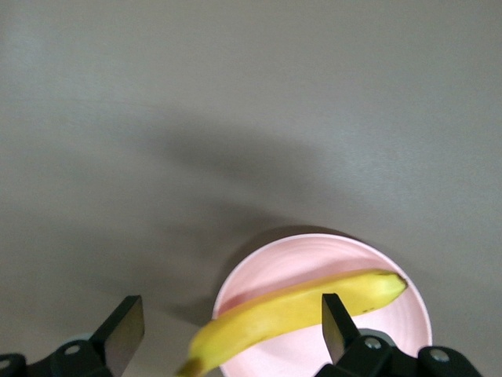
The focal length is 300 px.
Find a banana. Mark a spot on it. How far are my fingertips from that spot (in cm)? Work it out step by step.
Where the fingertips would meet: pixel (232, 300), depth: about 16.4 cm
Banana: pixel (288, 309), depth: about 26.2 cm
Forward = object depth - fingertip depth = 26.2 - 16.4 = 9.8 cm
Right of the fingertips: about 4.1 cm
Down from the fingertips: about 4.4 cm
Straight-line distance = sqrt(forward^2 + right^2 + down^2) = sqrt(9.8^2 + 4.1^2 + 4.4^2) = 11.5 cm
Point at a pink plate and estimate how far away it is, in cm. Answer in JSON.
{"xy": [295, 259], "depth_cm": 29.1}
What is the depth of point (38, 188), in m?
0.34
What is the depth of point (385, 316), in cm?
28.6
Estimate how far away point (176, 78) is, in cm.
30.1
